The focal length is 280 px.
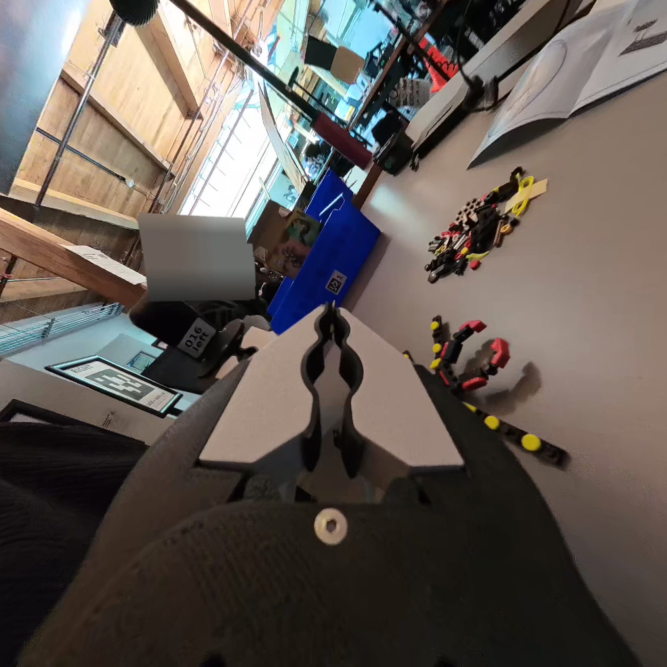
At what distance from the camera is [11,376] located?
10.363ft

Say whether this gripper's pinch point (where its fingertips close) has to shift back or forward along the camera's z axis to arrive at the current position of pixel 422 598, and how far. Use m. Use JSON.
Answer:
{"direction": "back", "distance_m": 0.111}

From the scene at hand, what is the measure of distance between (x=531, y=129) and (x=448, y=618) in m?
0.39

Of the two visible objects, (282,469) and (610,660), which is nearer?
(610,660)

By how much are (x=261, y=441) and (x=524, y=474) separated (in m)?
0.06

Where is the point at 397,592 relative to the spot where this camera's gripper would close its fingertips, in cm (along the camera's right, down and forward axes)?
(1.0, 5.4, -11.0)

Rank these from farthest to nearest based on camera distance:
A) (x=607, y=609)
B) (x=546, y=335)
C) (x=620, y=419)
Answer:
(x=546, y=335), (x=620, y=419), (x=607, y=609)

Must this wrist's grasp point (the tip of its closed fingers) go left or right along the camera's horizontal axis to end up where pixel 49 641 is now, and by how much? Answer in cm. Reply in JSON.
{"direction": "left", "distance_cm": 4.2}

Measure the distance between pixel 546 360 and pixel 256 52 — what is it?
22.703ft

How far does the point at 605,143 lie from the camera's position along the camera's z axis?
0.650 feet

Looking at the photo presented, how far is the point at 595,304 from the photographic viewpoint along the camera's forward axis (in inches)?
6.10

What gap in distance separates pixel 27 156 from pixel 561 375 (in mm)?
4563

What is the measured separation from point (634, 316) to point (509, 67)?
0.46 meters

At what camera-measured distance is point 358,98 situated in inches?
152.94

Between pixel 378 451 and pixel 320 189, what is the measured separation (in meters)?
0.89

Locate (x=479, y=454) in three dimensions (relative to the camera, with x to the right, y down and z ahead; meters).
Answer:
(0.035, 0.029, 0.066)

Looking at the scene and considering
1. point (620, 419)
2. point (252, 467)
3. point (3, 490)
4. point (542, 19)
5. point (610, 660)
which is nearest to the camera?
point (610, 660)

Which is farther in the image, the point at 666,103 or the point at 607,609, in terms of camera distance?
the point at 666,103

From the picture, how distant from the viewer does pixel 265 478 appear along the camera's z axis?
0.198 feet

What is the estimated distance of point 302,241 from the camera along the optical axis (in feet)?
2.03

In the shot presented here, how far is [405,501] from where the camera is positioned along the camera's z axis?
0.186 feet

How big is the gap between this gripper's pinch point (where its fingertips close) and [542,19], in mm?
545

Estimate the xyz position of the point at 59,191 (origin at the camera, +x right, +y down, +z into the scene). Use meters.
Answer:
(-3.396, -1.759, 3.469)

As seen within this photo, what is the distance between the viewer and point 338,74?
2.34m

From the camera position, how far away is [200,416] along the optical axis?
75 mm

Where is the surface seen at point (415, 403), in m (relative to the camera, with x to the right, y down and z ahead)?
(0.023, 0.020, 0.080)

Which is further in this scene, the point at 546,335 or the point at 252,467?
the point at 546,335
